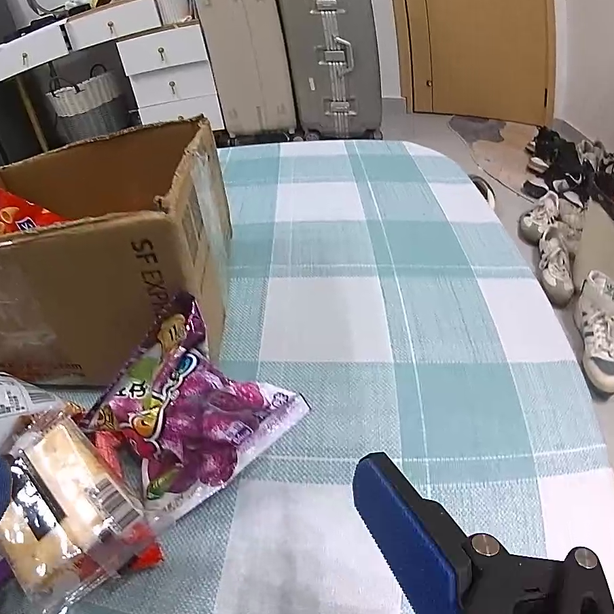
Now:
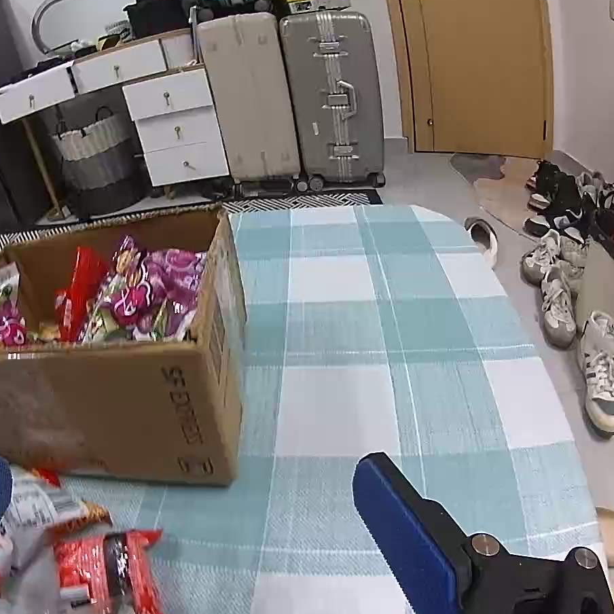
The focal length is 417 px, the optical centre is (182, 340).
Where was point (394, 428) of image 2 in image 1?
[385, 336]
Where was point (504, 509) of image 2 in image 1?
[506, 426]
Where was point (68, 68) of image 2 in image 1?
[62, 25]
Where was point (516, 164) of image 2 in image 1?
[516, 129]
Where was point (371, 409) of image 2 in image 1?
[361, 317]
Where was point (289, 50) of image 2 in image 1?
[285, 6]
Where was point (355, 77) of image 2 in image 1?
[353, 34]
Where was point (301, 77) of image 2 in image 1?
[298, 33]
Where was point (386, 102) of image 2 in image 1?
[385, 62]
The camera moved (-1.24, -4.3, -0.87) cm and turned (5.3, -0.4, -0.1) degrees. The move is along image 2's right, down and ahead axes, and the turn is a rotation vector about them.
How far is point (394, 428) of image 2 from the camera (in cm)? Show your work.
Match in image 1: (385, 336)
Lens distortion: too large to triangulate
Estimated depth ≈ 27.5 cm
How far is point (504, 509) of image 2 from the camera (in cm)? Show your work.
Match in image 1: (506, 426)
Lens distortion: too large to triangulate
Estimated depth ≈ 19.7 cm
